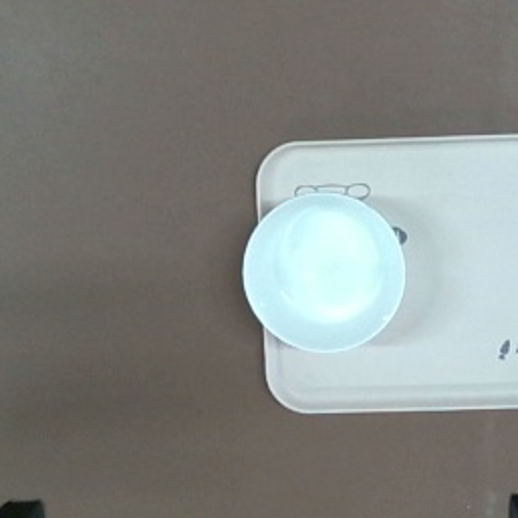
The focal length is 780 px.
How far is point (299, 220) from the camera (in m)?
0.604
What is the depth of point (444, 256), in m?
0.625
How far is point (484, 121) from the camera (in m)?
0.613
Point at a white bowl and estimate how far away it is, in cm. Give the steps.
Location: (321, 256)
Opposite edges: (244, 273), (404, 273)
Span in pixels = 404 - 244 = 160 px
True span: about 11.9 cm
Distance = focal length * true span / span in pixels = 780 * 11.9 / 160 = 58.0 cm
